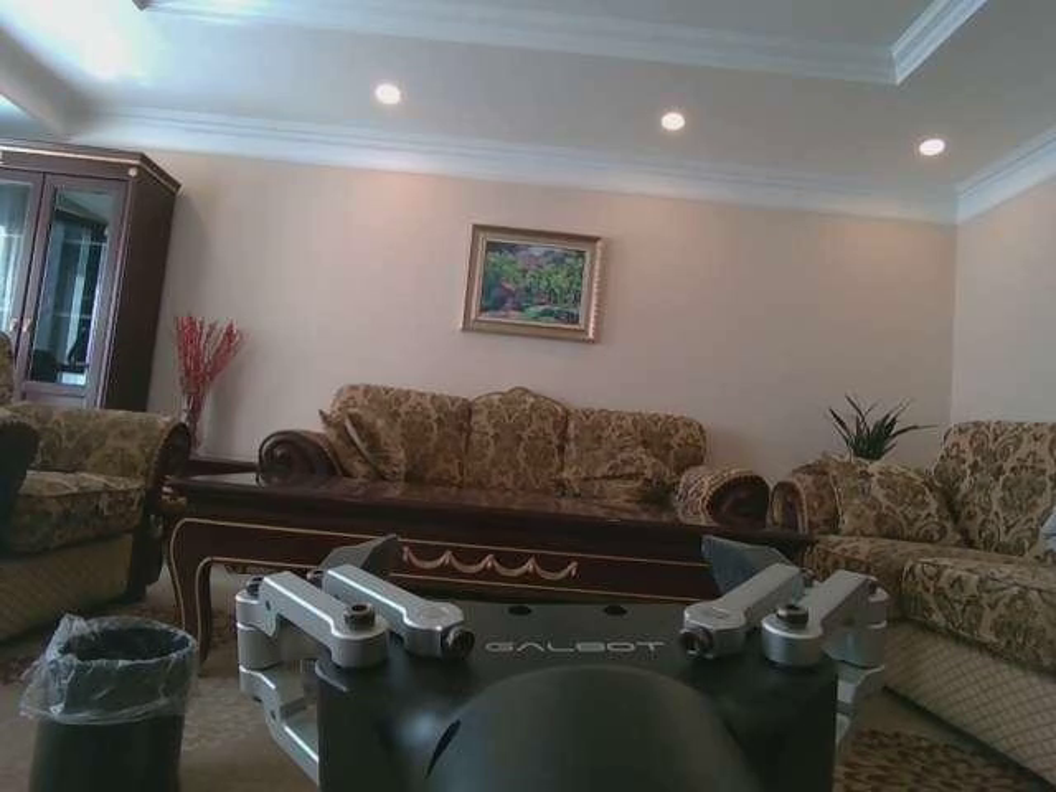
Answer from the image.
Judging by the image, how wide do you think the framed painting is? 0.77 m
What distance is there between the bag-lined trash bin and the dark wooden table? 0.80 m
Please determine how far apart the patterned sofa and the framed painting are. 1.00 m
